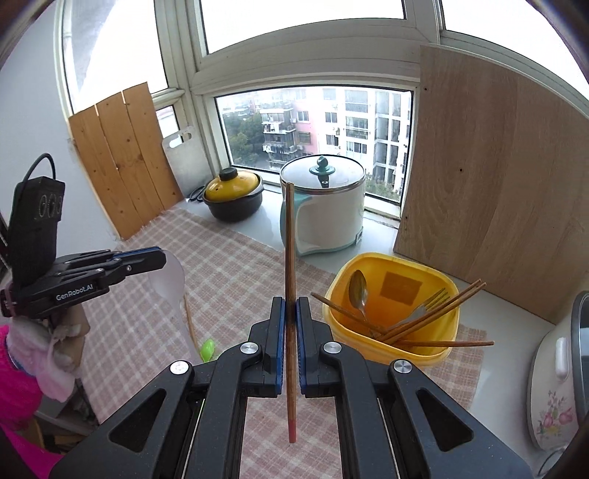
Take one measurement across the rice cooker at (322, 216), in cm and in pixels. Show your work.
Real size ≈ 18.8 cm
Opposite edges: (322, 154), (322, 251)
Size in pixels = 251 - 154 = 97 px
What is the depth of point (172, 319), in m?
0.379
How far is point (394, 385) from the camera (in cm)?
5.8
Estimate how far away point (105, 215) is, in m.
0.520
